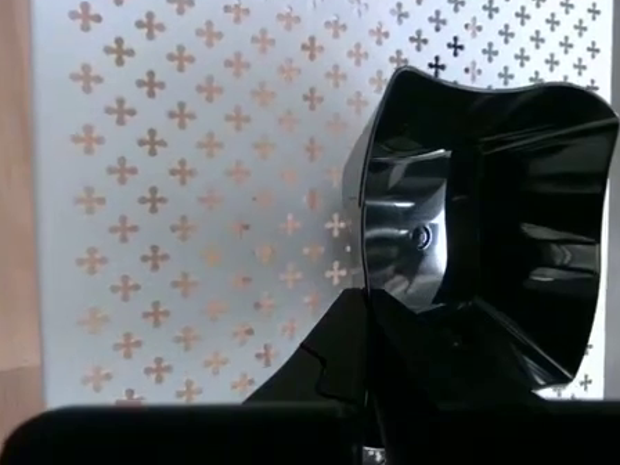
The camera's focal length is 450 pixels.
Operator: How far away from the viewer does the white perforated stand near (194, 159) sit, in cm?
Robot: 13.2 centimeters from the camera.
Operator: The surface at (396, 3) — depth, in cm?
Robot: About 15.3 centimeters from the camera.
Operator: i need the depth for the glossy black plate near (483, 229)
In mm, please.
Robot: The depth is 142 millimeters.
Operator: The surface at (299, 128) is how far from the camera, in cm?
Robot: Approximately 14.3 centimeters.
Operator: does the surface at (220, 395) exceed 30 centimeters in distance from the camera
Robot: No
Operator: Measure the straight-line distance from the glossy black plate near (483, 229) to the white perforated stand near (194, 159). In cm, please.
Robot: 9.2 centimeters or so.
